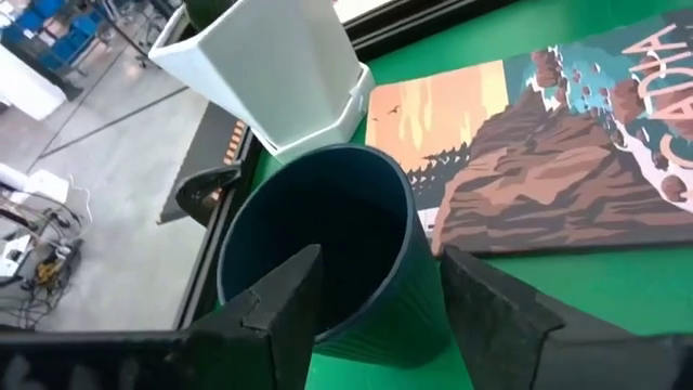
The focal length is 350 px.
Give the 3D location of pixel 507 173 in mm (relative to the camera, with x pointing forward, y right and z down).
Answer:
(212, 95, -15)

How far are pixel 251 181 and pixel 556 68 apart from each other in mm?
266

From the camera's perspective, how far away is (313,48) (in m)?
0.26

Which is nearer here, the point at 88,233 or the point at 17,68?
the point at 88,233

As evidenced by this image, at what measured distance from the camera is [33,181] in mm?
2737

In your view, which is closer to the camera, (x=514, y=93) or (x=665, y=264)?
(x=665, y=264)

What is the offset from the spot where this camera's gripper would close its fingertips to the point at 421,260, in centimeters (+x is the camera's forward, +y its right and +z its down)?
(0.5, 1.4, 0.1)

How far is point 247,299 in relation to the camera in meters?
0.07

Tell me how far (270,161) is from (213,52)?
0.428 feet

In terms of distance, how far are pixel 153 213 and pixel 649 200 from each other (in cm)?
241.6

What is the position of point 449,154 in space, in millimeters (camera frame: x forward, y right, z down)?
(238, 68, -30)

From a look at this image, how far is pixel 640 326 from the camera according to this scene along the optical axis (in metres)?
0.15

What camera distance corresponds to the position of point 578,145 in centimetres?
20.1

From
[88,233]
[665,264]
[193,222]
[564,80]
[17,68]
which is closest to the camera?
[665,264]

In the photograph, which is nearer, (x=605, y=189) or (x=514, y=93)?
(x=605, y=189)

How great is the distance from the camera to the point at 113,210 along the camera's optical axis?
8.020 feet

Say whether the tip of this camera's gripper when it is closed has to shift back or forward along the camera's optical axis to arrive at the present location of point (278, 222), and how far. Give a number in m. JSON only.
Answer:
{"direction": "forward", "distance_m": 0.043}

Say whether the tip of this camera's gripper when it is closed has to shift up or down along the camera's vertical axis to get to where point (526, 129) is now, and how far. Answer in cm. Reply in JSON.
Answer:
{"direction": "up", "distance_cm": 6.3}

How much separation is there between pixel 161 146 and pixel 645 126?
9.622 ft

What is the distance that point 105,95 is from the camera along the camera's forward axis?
4.15 meters

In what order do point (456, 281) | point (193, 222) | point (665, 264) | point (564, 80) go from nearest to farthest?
point (456, 281) < point (665, 264) < point (564, 80) < point (193, 222)

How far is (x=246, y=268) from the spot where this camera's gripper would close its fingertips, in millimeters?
58

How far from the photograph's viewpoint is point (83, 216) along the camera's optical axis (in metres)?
2.62

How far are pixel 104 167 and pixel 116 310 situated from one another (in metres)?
1.65

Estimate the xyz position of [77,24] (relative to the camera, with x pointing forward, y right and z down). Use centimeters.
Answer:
(460.9, -361.8, -231.1)

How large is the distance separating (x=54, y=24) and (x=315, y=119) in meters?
6.01

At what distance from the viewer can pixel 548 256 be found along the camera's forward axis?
0.18 metres
